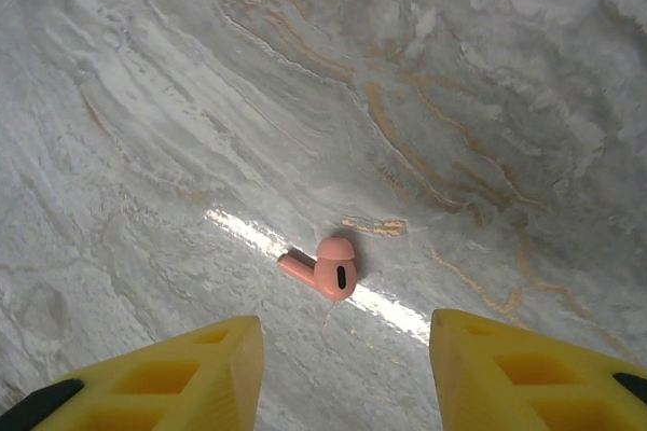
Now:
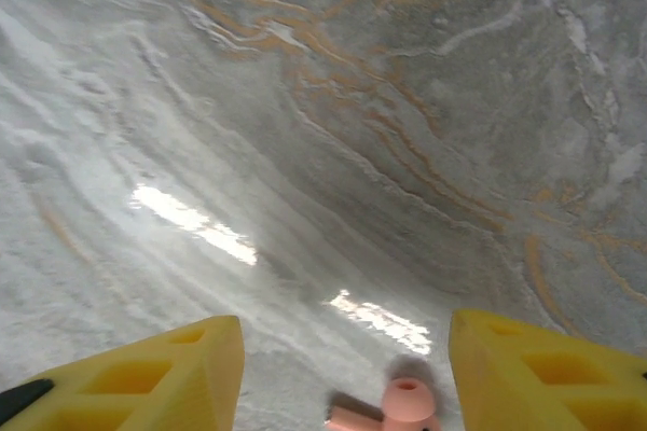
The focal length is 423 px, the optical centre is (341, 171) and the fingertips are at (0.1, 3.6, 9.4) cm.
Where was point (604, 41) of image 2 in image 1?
out of view
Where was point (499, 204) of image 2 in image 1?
[347, 62]
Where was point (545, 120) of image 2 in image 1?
[370, 0]
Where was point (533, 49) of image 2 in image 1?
out of view
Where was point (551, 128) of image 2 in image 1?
[375, 5]
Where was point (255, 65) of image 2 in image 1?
out of view
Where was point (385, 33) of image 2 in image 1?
out of view
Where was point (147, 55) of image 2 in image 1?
out of view
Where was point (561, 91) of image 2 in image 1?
out of view
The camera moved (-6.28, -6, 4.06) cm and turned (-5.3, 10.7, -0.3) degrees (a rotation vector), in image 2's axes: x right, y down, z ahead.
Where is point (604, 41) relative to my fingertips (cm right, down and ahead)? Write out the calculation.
In image 1: out of view, so can't triangulate
Depth ≈ 9.1 cm
Right of the camera = (x − centre x) × depth / focal length = (604 − 341) × 9.1 / 423 = 5.7 cm
Down from the camera = (y − centre y) × depth / focal length = (41 − 171) × 9.1 / 423 = -2.8 cm
From the fingertips = (right, down, depth) − fingertips = (5.7, -2.8, 9.1) − (0.1, 3.6, 9.4) = (5.6, -6.4, -0.3) cm
Would closing now pinch that exact spot? no
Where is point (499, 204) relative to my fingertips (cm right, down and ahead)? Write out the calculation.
In image 1: (347, 62)
Lens distortion: small
Corrected for the turn = (347, 62) rotated by (5.3, -10.7, 0.3) degrees = (267, 17)
Disparity in x = 267 − 499 = -232 px
Pixels from centre = 267 − 341 = -74 px
Depth = (focal length × move right − pixels from centre × move ahead) / disparity = (423 × (-6.28) − (-74) × 4.06) / (-232) = (-2656.44 − (-300.44)) / (-232) = -2356 / (-232) = 10.2 cm
Right of the camera = (x − centre x) × depth / focal length = (499 − 341) × 10.2 / 423 = 3.8 cm
Down from the camera = (y − centre y) × depth / focal length = (204 − 171) × 10.2 / 423 = 0.8 cm
From the fingertips = (right, down, depth) − fingertips = (3.8, 0.8, 10.2) − (0.1, 3.6, 9.4) = (3.7, -2.8, 0.8) cm
Would closing now pinch that exact spot? no
